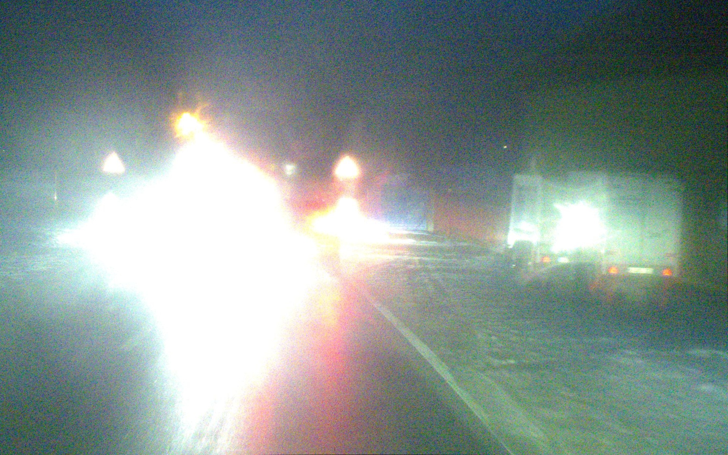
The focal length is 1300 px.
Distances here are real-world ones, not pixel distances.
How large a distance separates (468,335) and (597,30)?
18580mm

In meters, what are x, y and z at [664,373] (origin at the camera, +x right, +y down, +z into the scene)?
(2.56, 1.26, 11.00)

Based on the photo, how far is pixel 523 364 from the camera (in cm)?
1211

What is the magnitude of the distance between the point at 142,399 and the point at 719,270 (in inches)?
702

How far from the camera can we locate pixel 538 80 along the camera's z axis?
39249mm

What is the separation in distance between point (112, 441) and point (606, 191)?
63.4ft

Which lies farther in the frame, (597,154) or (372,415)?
(597,154)

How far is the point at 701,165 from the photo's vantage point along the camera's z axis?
26.9 m

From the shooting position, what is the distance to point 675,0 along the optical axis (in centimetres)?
2818

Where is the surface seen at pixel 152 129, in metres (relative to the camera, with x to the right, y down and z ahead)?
(-8.46, -3.77, 52.55)

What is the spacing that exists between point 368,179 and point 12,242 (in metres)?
20.7

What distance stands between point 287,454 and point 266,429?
34.1 inches

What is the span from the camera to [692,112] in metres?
27.2

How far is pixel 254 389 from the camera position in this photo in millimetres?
10754

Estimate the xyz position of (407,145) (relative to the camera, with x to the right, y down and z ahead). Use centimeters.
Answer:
(186, -315, 5307)

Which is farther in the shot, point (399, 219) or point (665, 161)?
point (399, 219)

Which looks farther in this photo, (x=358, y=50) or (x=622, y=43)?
(x=358, y=50)

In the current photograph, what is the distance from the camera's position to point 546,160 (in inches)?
1500

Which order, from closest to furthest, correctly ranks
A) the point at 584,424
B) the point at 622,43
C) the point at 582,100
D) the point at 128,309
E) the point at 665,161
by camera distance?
the point at 584,424 < the point at 665,161 < the point at 622,43 < the point at 582,100 < the point at 128,309

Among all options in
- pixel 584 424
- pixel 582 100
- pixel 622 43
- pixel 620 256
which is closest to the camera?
pixel 584 424

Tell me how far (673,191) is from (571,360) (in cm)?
1410

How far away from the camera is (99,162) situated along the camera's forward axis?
5222 centimetres

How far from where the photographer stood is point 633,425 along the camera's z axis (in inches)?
337
